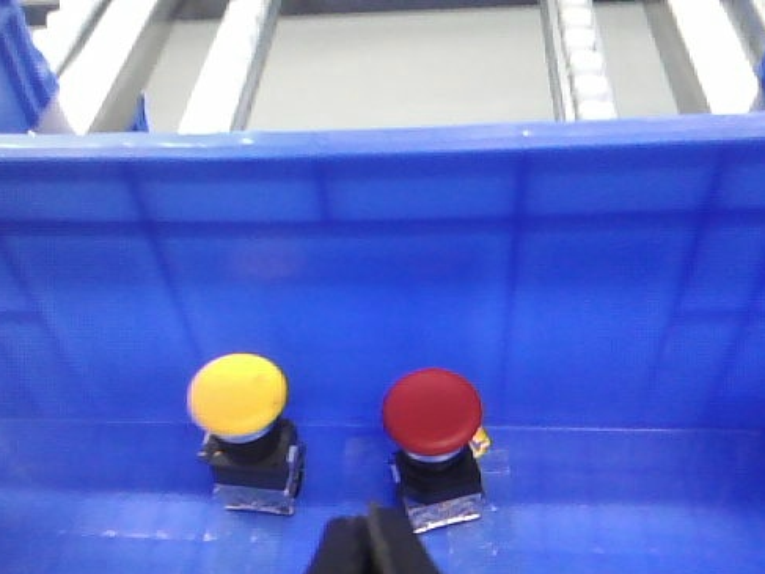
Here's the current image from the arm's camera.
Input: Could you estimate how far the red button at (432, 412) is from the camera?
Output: ~11.7 in
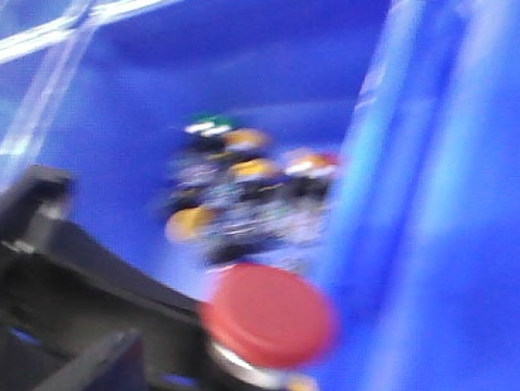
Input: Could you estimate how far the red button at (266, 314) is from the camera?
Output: ~6.8 in
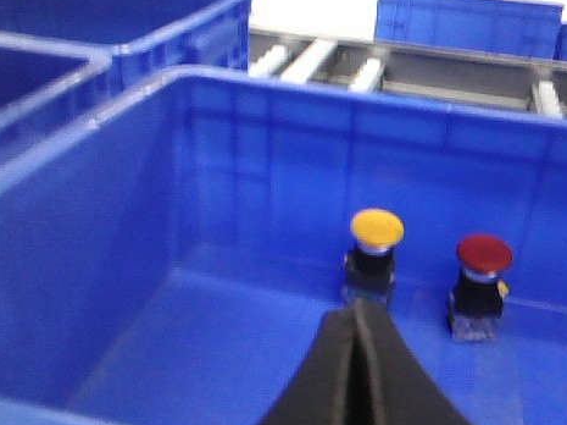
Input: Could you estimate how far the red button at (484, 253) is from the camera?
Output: ~16.5 in
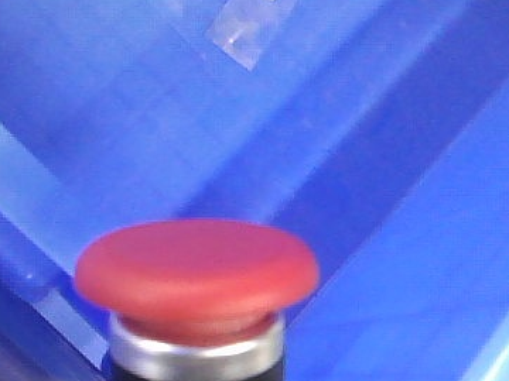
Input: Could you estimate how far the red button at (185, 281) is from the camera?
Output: ~3.6 in
